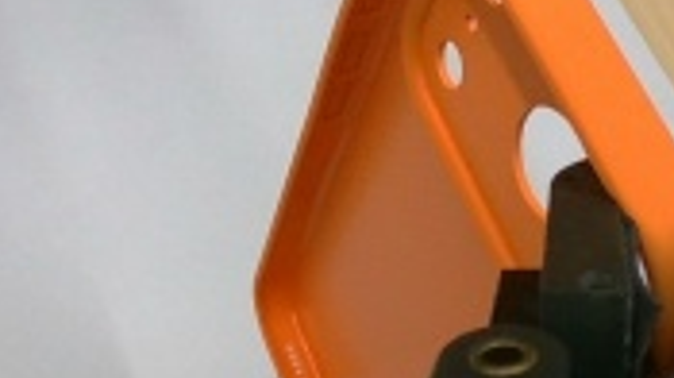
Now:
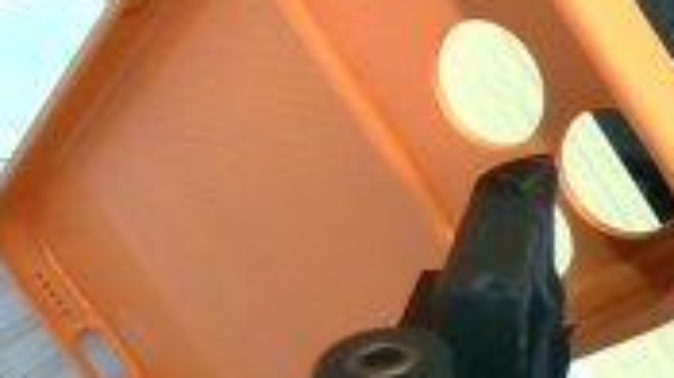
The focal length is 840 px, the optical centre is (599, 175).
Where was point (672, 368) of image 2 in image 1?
out of view
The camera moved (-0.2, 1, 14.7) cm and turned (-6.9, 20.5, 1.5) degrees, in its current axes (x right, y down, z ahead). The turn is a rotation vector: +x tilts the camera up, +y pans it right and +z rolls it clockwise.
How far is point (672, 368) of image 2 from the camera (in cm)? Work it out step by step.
Match in image 1: out of view, so can't triangulate
Depth ≈ 31.9 cm
